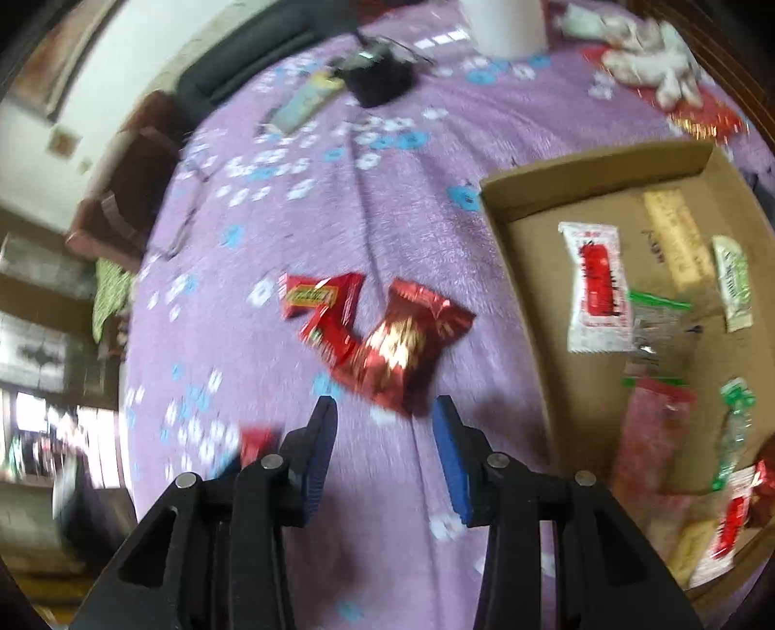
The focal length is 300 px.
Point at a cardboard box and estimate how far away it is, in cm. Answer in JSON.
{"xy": [593, 186], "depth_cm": 13.2}
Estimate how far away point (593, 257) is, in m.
0.126
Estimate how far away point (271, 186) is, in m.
0.266
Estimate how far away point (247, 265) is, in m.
0.249
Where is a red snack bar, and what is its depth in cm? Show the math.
Pixel: (421, 322)
Edges: (368, 397), (438, 294)
Span in pixels = sqrt((438 - 368)**2 + (397 - 294)**2) = 125 px
True span ~ 6.8 cm
Distance from the camera = focal length * true span / span in pixels = 300 * 6.8 / 125 = 16.3 cm
